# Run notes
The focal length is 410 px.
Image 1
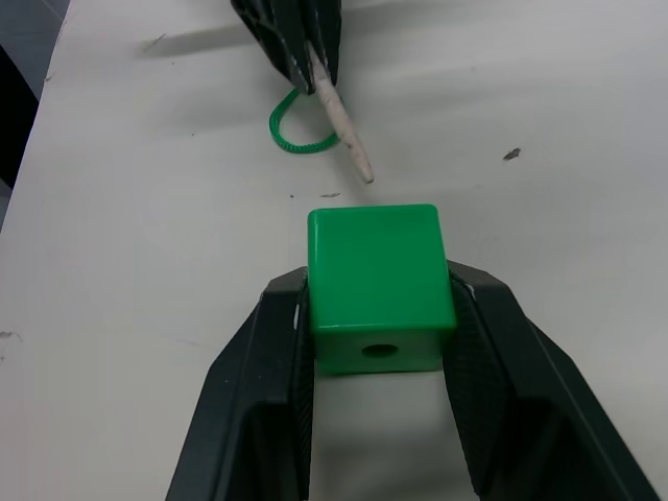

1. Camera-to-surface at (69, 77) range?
Approximately 15.9 cm
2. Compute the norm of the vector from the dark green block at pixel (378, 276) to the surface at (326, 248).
Approximately 1.2 cm
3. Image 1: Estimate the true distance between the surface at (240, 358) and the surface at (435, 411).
Approximately 4.7 cm
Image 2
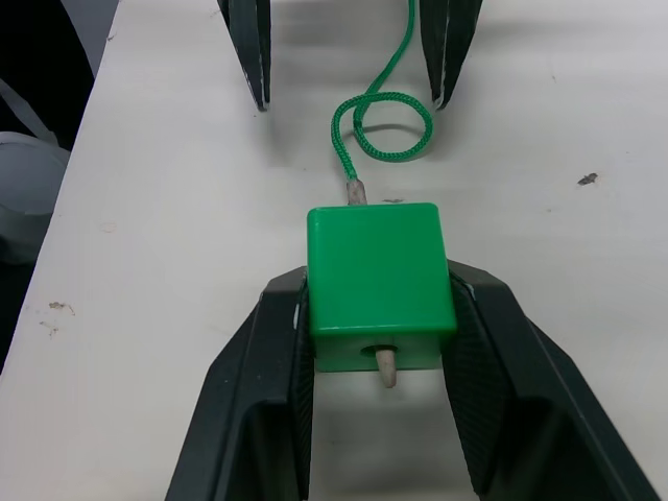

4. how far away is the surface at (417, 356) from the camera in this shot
Approximately 8.7 cm
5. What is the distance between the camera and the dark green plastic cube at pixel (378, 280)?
Approximately 8.0 cm
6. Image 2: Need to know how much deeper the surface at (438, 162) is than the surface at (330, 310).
Approximately 4.6 cm
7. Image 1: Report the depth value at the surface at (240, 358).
Approximately 6.4 cm
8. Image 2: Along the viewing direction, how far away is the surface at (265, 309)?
Approximately 7.3 cm
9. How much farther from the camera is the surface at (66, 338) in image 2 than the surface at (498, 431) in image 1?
4.0 cm
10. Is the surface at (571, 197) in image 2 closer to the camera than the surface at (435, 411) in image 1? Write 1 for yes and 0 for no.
0
